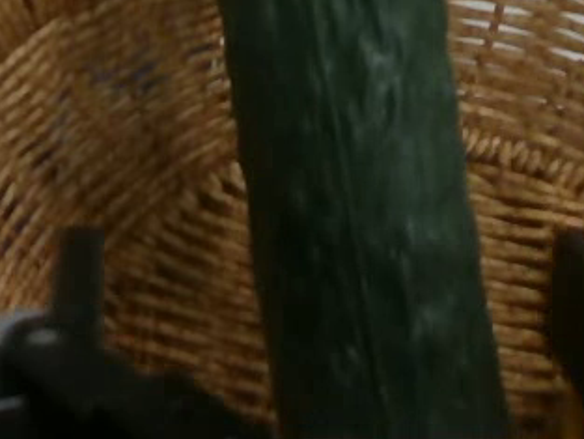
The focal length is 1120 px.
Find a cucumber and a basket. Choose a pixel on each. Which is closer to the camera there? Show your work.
Cucumber: at (364, 234), depth ≈ 17.8 cm
Basket: at (53, 98), depth ≈ 25.8 cm
Compare the depths: 17.8 < 25.8
Closer: cucumber
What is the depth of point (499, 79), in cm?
25.9
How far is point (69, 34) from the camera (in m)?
0.25
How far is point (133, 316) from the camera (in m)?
0.27
